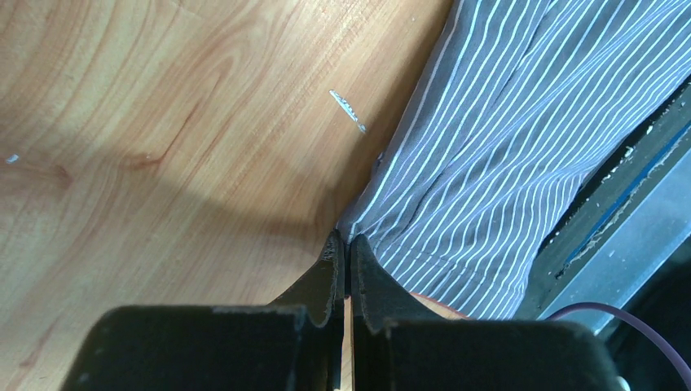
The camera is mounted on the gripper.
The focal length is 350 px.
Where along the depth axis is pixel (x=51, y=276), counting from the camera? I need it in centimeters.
Around 9.9cm.
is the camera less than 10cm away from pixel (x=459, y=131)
no
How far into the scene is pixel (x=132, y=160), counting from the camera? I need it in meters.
0.095m from the camera.
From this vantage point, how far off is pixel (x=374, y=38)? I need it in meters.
The camera is 0.114m from pixel (x=374, y=38).
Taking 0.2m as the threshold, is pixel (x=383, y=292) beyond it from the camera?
no
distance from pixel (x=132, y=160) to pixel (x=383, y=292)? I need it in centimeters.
Roughly 7.6cm in a straight line.
